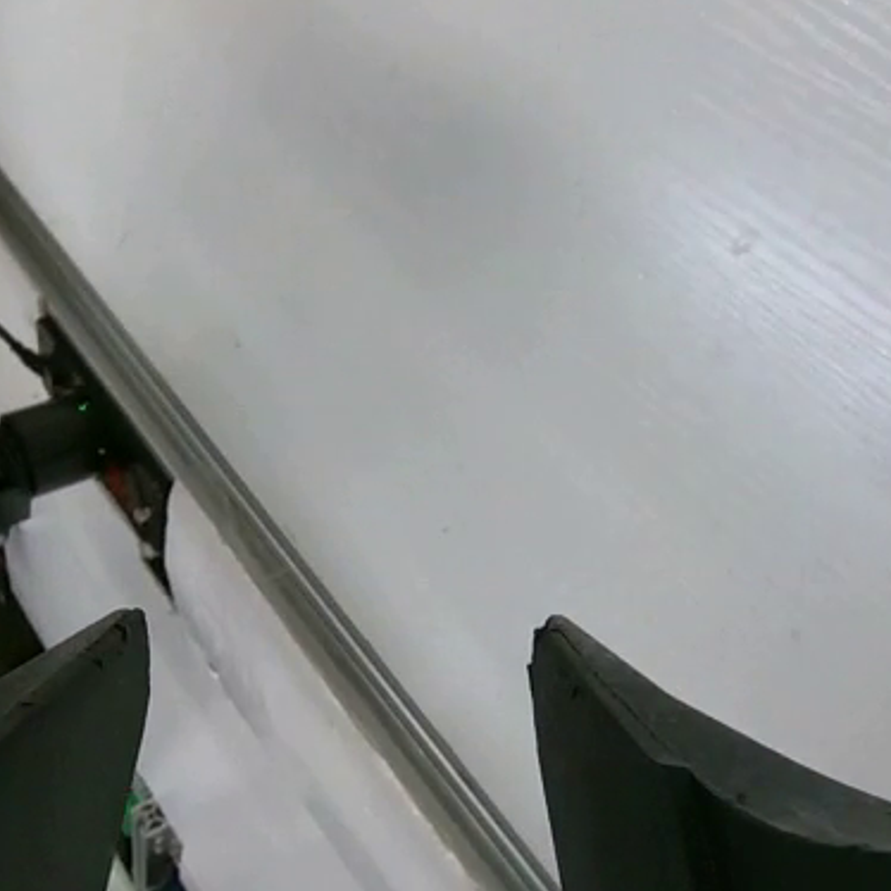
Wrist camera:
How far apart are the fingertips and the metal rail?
0.350 m.
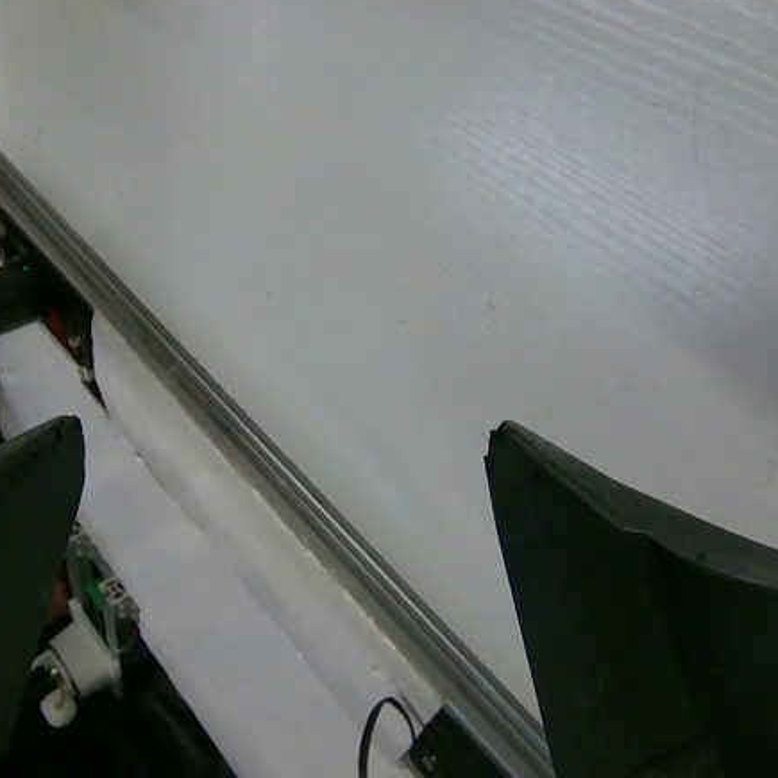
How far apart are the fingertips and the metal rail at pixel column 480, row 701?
0.313 m.
